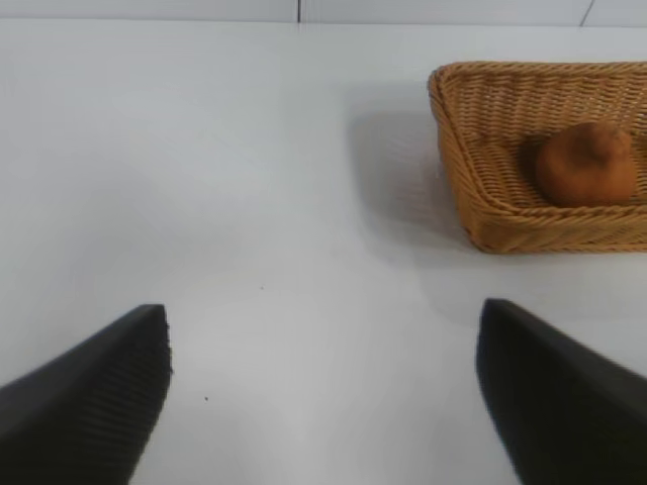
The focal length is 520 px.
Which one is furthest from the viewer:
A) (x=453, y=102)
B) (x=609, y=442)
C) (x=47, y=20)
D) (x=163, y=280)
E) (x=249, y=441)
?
(x=47, y=20)

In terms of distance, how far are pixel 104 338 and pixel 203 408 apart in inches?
11.63

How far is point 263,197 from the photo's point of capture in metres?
0.493

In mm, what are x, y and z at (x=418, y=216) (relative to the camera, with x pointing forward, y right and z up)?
(493, 84, 11)

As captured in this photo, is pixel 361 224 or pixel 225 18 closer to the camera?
pixel 361 224

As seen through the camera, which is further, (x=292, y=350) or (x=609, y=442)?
(x=292, y=350)

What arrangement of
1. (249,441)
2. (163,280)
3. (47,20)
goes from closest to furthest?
1. (249,441)
2. (163,280)
3. (47,20)

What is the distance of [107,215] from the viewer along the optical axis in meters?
0.468

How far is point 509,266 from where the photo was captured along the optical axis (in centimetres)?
46.4

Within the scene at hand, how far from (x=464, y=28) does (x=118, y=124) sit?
46.2cm

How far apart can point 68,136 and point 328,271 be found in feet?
0.983

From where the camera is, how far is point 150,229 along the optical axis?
1.513 feet

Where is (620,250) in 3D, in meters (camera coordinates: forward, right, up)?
(0.473, 0.262, -0.019)

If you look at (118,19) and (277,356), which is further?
(118,19)

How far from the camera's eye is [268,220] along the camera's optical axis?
47.6 cm

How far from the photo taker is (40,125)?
20.98 inches

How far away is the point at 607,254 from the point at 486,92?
190 mm

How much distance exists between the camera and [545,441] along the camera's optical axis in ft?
0.309

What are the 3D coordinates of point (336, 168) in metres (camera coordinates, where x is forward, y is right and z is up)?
(0.526, 0.007, 0.061)

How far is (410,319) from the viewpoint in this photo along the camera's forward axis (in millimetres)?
425

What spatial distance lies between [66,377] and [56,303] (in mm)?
371

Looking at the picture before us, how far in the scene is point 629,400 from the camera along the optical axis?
7.5 centimetres

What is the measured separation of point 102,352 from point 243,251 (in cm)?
36.1
